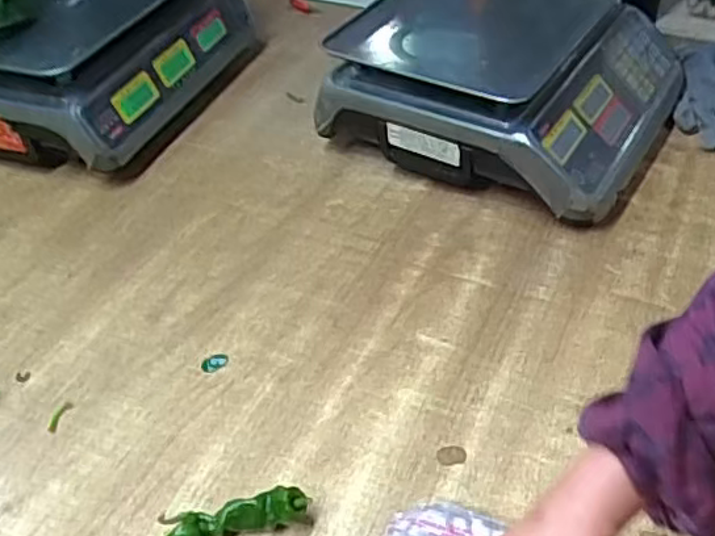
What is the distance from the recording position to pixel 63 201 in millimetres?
862

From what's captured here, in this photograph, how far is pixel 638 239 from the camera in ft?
2.347

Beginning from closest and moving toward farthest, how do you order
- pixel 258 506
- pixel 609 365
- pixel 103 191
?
1. pixel 258 506
2. pixel 609 365
3. pixel 103 191

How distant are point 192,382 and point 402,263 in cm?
22.5

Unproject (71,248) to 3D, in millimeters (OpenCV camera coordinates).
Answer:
(-283, -17, 801)

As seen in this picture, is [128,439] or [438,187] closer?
[128,439]

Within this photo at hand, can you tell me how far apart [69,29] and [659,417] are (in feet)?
2.843

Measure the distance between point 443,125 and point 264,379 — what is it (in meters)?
0.306

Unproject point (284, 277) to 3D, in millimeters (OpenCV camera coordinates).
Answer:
(-67, 11, 731)

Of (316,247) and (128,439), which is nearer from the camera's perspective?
(128,439)

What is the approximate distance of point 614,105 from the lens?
780 mm

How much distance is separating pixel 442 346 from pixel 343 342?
0.087 metres

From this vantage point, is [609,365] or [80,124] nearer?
[609,365]

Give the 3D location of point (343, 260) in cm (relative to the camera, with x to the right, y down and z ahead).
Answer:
(-1.1, -0.6, 74.4)

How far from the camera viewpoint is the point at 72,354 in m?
0.690

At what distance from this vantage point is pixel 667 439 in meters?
0.325

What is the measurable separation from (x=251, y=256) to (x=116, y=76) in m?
0.263

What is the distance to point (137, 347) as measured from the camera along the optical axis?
0.690 m

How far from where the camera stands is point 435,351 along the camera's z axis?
641 millimetres

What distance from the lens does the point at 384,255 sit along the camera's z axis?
2.430 feet

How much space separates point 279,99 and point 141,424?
50.9cm

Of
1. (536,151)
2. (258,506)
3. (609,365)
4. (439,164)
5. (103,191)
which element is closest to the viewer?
(258,506)

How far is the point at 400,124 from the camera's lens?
779 millimetres
